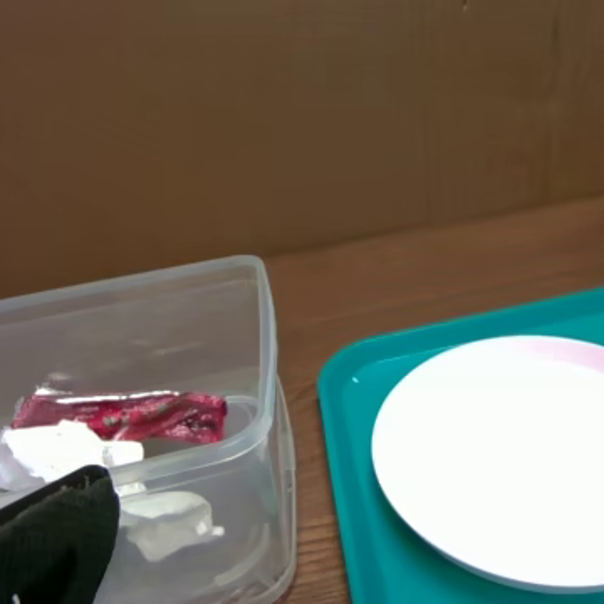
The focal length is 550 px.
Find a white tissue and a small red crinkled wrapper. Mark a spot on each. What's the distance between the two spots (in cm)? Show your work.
White tissue: pixel (46, 452), depth ≈ 28.5 cm
Small red crinkled wrapper: pixel (161, 413), depth ≈ 32.9 cm
Difference in the image plane ≈ 4.6 cm
Depth difference = 32.9 − 28.5 = 4.4 cm
Straight-line distance = √(difference in the image plane² + depth difference²) = √(4.6² + 4.4²) = 6.4 cm
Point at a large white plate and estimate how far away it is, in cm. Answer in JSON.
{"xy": [534, 425], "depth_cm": 33.2}
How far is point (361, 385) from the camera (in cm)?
38.9
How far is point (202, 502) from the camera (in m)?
0.214
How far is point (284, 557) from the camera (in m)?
0.266
